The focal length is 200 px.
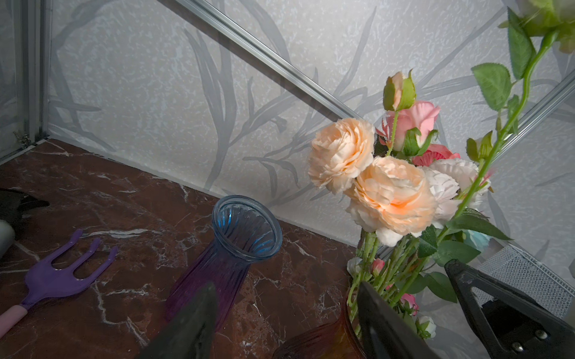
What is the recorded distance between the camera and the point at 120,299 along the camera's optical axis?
316 mm

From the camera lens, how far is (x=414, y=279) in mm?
271

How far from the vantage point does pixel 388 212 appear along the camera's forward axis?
0.549 feet

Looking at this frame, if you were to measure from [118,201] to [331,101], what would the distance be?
534mm

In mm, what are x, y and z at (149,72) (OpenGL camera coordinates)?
(-307, 223, -452)

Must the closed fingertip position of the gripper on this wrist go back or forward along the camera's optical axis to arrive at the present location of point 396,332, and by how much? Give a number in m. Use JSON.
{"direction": "back", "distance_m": 0.032}

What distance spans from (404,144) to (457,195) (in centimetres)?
10.2

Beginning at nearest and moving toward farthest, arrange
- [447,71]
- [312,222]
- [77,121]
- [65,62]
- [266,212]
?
[266,212]
[65,62]
[77,121]
[447,71]
[312,222]

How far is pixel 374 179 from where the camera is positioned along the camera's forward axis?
0.574ft

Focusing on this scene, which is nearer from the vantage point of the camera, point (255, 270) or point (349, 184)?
point (349, 184)

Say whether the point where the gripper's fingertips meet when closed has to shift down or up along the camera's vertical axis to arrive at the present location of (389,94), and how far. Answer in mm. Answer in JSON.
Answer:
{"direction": "up", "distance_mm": 117}

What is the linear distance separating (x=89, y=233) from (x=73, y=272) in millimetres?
73

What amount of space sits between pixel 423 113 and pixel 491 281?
18.0 centimetres

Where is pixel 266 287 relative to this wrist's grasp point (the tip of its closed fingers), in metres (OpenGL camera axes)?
(-0.048, -0.190, -0.378)

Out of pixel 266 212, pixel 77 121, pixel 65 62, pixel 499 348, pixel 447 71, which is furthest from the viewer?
pixel 447 71

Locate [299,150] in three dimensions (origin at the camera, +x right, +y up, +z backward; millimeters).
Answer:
(39, 82, -618)

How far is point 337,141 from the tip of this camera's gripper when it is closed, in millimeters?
122

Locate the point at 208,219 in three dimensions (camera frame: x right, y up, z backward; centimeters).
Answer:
(-20.3, -10.1, -52.8)

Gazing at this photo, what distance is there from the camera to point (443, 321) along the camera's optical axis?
2.227 ft

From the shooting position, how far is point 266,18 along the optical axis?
0.44 m

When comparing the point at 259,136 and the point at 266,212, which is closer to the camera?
the point at 266,212

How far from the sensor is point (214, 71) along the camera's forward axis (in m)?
0.47

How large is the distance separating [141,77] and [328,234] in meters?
0.73

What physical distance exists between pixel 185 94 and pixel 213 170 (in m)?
0.20

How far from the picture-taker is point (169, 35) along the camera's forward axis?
16.64 inches

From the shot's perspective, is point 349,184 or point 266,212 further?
point 266,212

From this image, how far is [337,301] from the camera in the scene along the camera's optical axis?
1.862 ft
